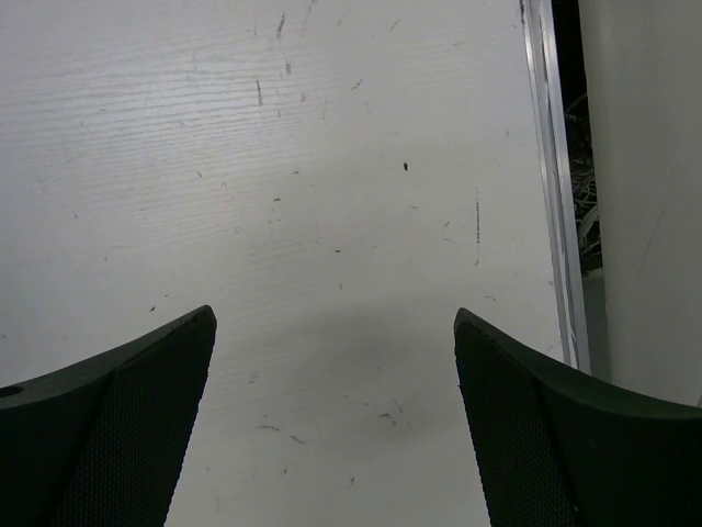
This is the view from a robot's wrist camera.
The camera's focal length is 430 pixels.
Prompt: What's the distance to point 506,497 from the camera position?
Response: approx. 3.8 inches

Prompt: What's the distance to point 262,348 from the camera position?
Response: approx. 11.8 inches

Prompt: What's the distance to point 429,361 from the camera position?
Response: approx. 12.6 inches

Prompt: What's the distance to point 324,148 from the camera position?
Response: approx. 11.3 inches

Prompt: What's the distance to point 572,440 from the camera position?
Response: approx. 2.7 inches

